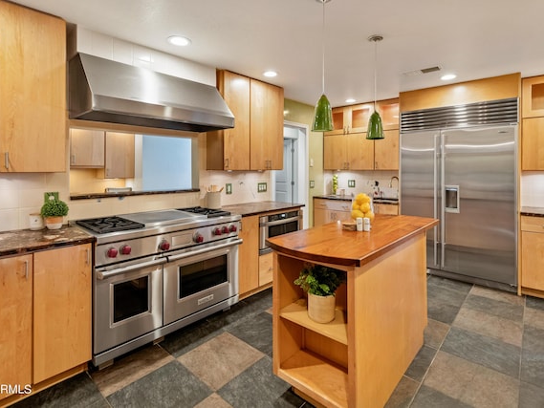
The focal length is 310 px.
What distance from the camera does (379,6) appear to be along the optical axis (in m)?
2.09

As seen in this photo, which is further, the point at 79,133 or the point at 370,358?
the point at 79,133

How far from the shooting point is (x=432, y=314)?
118 inches

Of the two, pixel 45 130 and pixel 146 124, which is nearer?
pixel 45 130

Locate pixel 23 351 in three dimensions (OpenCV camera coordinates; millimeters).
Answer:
(-1459, 864, 1812)

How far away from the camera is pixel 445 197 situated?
154 inches

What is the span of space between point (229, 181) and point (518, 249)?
334cm

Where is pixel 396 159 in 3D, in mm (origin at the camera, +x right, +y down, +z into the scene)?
(1812, -656, 4572)

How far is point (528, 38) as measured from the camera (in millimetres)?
2589

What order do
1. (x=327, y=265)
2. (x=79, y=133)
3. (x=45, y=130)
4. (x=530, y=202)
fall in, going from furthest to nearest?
(x=530, y=202) → (x=79, y=133) → (x=45, y=130) → (x=327, y=265)

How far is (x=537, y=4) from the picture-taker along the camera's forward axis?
2.08m

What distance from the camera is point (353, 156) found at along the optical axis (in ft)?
16.5

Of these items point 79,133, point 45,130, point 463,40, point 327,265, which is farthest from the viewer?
point 79,133

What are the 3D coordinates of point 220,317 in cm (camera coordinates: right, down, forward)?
(-49, 107, 292)

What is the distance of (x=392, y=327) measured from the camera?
187cm

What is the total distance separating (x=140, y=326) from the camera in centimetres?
229

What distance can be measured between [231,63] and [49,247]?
7.47ft

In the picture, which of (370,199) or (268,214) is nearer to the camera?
(370,199)

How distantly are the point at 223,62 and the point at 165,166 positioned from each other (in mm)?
1255

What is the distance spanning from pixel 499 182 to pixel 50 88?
14.3 ft

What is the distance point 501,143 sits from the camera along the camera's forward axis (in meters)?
3.52

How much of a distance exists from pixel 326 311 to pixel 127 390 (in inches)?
53.8

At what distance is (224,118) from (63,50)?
1.30 m
